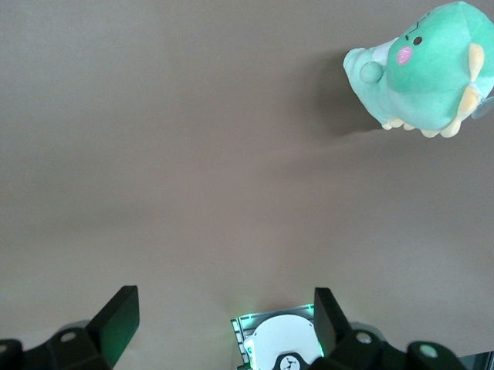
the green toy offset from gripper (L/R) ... 0.19 m right
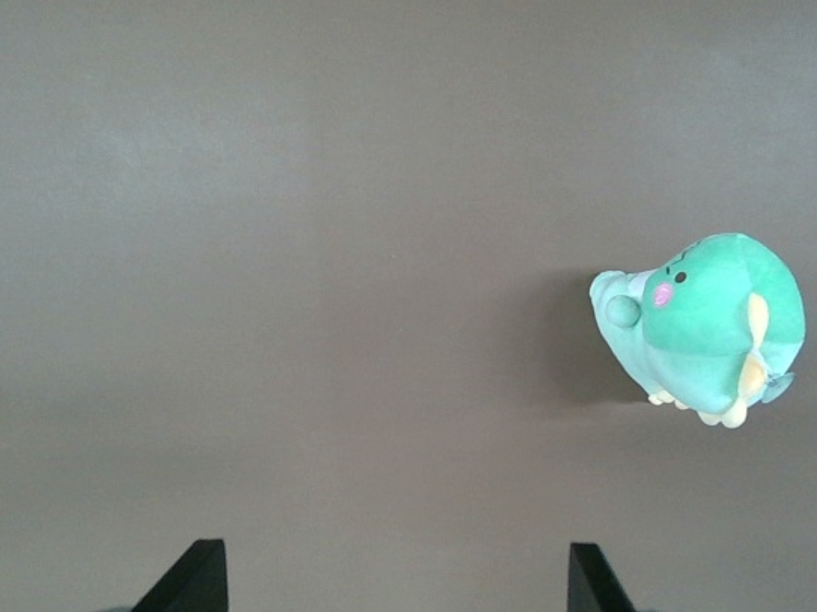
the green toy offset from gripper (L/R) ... 0.19 m right
